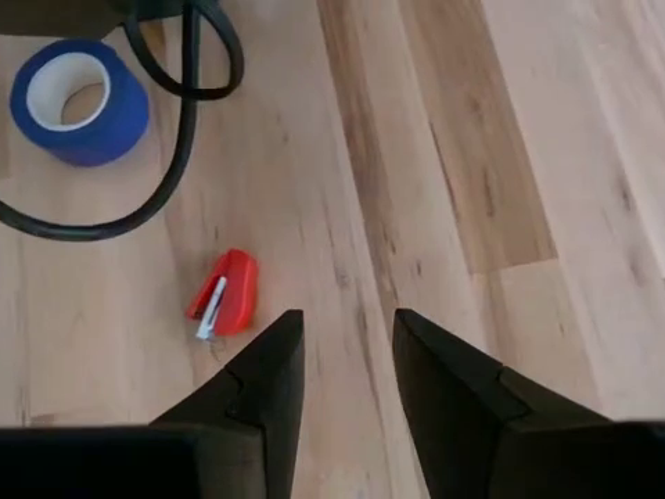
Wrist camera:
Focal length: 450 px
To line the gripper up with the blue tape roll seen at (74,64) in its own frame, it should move 13 centimeters left and 6 centimeters up.
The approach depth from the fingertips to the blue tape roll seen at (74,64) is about 16 centimeters.
